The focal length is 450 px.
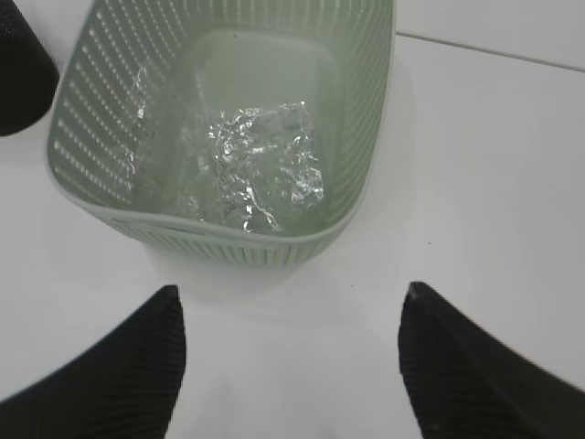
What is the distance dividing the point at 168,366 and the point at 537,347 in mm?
241

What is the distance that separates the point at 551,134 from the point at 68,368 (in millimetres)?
343

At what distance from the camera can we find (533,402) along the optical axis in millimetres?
67

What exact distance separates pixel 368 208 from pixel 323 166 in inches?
1.65

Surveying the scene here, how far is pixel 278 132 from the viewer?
293 millimetres

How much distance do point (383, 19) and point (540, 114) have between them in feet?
0.499

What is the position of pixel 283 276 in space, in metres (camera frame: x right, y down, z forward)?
(-0.007, 0.046, 0.278)

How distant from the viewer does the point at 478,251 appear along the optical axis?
28.9 centimetres

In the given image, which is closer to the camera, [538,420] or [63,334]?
[538,420]

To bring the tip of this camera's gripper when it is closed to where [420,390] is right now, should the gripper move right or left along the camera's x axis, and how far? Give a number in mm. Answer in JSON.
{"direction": "right", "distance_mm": 30}

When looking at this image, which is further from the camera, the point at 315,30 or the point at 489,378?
the point at 315,30

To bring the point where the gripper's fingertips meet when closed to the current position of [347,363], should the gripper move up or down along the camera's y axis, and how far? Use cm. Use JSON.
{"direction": "down", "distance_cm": 6.7}

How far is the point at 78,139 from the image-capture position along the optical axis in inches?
8.79

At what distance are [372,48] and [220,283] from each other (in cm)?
17.5

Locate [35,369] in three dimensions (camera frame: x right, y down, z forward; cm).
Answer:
(-14.4, 9.3, 25.1)

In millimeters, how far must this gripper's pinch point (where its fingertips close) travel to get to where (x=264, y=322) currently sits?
153

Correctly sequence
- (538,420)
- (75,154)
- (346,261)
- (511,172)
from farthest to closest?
(511,172)
(346,261)
(75,154)
(538,420)

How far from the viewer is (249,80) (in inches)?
13.11

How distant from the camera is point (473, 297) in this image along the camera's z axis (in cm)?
27.7

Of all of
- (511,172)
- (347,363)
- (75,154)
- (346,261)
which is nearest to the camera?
(75,154)

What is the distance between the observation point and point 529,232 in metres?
0.296

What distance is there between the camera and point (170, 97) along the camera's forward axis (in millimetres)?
320

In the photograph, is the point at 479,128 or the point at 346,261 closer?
the point at 346,261

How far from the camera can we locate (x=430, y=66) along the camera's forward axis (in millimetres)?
348

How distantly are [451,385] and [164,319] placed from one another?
0.061m

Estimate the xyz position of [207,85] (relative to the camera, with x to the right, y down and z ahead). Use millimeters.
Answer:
(-64, -86, 330)

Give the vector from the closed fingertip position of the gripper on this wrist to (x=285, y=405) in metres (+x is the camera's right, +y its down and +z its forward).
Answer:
(-0.004, 0.086, 0.127)
